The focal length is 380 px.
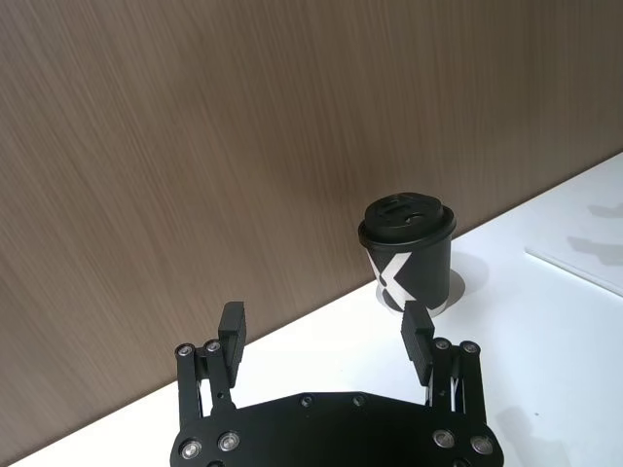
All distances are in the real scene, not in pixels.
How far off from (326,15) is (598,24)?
39.7cm

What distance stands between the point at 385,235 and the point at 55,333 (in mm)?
306

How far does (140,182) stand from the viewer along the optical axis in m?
0.328

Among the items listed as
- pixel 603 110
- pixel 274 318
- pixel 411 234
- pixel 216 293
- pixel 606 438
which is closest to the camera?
pixel 606 438

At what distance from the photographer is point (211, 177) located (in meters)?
0.353

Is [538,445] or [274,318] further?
[274,318]

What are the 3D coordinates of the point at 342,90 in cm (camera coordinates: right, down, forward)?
(3.1, -14.4, 38.2)

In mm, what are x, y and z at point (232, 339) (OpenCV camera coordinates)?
(-33, 44, 163)

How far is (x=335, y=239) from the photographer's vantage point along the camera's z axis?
430mm

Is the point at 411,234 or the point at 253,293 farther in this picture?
the point at 253,293

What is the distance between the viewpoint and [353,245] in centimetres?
44.3

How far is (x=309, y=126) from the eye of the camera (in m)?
0.378

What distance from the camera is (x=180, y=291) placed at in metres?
0.373

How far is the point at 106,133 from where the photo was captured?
1.006 ft

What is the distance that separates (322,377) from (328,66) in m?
0.295

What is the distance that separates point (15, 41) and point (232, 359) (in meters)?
0.278

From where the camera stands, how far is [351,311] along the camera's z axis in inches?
16.83

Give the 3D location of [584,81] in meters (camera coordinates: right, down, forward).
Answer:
(0.376, -0.212, 0.520)

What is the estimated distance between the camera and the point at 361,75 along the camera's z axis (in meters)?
0.385

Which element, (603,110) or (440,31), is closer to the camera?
(440,31)

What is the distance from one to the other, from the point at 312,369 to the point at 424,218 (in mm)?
175

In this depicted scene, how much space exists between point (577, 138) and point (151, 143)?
574mm

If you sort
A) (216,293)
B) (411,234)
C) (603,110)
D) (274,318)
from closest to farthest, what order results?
(411,234), (216,293), (274,318), (603,110)
